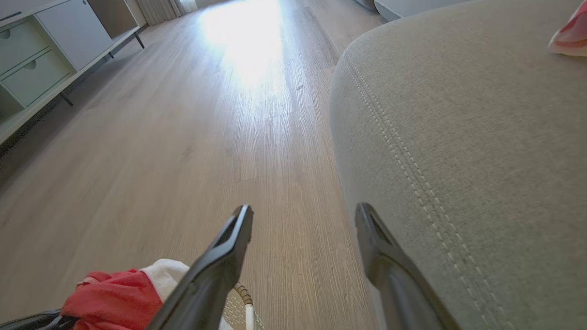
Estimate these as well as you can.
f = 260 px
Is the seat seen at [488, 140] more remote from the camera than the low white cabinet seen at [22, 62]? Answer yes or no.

No.

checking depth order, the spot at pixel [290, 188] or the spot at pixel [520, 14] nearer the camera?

The spot at pixel [520, 14] is closest.

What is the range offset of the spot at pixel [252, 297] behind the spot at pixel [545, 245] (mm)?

The spot at pixel [252, 297] is farther by 358 mm.

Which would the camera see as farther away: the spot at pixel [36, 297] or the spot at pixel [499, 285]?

The spot at pixel [36, 297].

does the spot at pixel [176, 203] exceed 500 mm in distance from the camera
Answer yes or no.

Yes.

